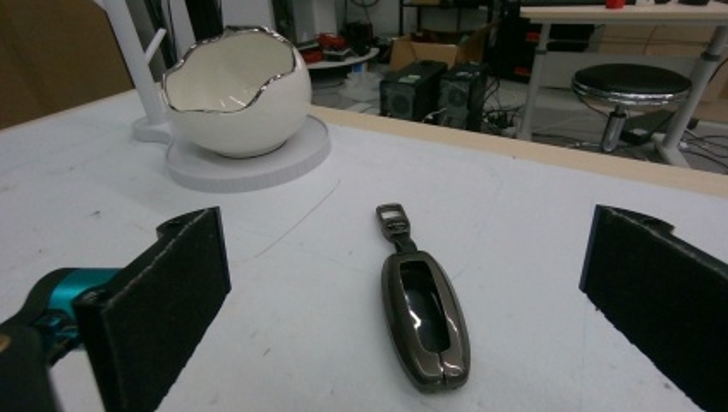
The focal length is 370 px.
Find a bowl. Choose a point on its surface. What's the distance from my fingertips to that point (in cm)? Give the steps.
Where the fingertips would meet: pixel (393, 227), depth ≈ 11.2 cm
Bowl: pixel (236, 86), depth ≈ 39.6 cm
Ahead = object depth − fingertip depth = 39.6 − 11.2 = 28.4 cm
Right of the fingertips ≈ -14.5 cm
Down from the fingertips ≈ -13.3 cm
Distance = √(ahead² + right² + down²) = √(28.4² + (-14.5)² + (-13.3)²) = 34.5 cm
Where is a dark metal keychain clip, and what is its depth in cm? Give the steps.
Location: (426, 321)
Edges: (384, 305), (453, 288)
Span in pixels = √((453 − 384)² + (305 − 288)²) = 71 px
Physical span ≈ 4.0 cm
Depth = focal length × physical span ÷ span in pixels = 370 × 4.0 ÷ 71 = 20.8 cm
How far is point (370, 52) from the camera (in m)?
2.88
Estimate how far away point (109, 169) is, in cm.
38.3
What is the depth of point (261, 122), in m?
0.32
